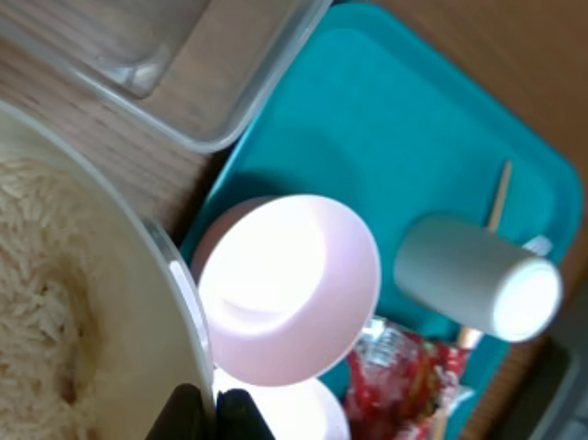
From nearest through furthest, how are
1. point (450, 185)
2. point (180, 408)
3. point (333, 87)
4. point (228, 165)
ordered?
point (180, 408) < point (228, 165) < point (333, 87) < point (450, 185)

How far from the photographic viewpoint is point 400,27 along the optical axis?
0.368m

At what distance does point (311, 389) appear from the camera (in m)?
0.408

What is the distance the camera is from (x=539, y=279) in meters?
0.380

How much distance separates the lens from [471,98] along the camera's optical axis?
41.3 cm

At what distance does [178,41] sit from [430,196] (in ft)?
0.708

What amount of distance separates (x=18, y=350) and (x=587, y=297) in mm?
523

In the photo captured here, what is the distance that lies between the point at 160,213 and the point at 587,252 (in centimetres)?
39.8

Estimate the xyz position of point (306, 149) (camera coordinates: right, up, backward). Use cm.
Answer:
(0.7, 4.5, -37.0)

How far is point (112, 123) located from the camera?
0.308 m

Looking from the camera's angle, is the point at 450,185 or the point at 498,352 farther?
the point at 498,352

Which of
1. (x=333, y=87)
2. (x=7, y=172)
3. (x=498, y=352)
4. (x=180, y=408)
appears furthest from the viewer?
(x=498, y=352)

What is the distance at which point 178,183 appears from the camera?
0.337m

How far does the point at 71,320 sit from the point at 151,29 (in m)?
0.218

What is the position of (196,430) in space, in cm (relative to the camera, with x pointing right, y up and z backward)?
(-1.3, -2.8, -7.5)

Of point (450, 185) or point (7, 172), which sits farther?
point (450, 185)

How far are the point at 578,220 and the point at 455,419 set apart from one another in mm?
187

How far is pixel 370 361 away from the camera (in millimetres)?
423

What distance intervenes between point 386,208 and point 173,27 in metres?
0.193

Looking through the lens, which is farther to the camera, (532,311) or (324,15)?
(532,311)

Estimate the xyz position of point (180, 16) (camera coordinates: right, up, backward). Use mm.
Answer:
(-63, 112, -311)

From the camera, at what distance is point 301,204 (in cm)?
33.0

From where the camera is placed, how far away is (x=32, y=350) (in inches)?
5.11
